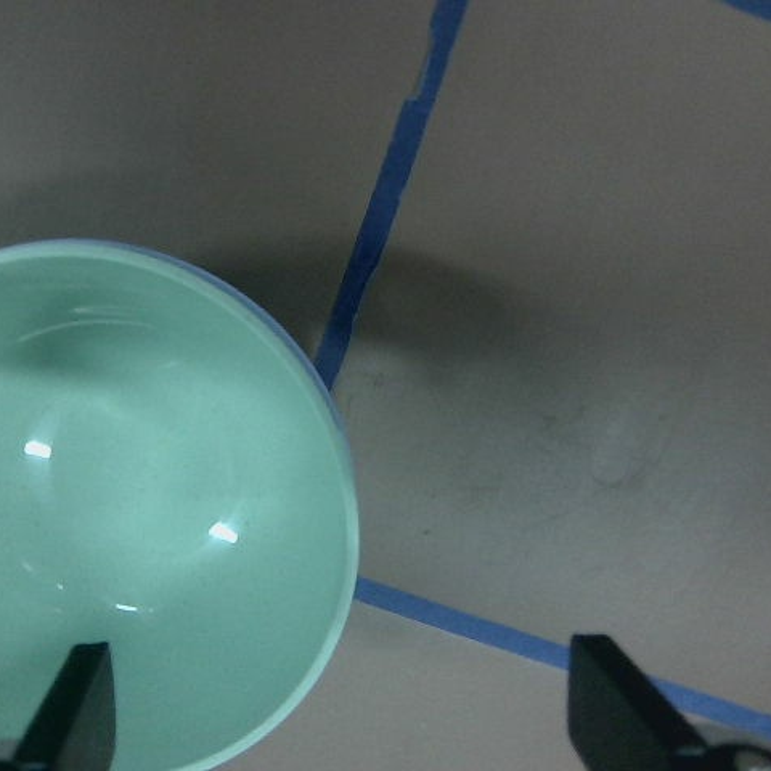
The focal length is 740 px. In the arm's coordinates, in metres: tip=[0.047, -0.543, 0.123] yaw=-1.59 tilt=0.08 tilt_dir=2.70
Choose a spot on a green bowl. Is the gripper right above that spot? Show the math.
Green bowl: at (77, 445)
Spot straight below the gripper: (323, 479)
Gap right in the picture ≈ -0.088 m
Gap up in the picture ≈ 0.017 m
Picture right, in the arm's axes = (cos(yaw), sin(yaw)) = (cos(-1.59), sin(-1.59)) = (-0.019, -1.000)
Picture up, in the arm's axes = (-sin(yaw), cos(yaw)) = (1.000, -0.019)
Move = gap right × picture right + gap up × picture up = -0.088 × (-0.019, -1.000) + 0.017 × (1.000, -0.019) = (0.019, 0.088) m
Goal = tip + move = (0.047, -0.543) + (0.019, 0.088) = (0.066, -0.455) m
Length of the move = √(0.019² + 0.088²) = 0.090 m
Lined up (within 0.02 m)? 0.090 ≥ 0.02, so no
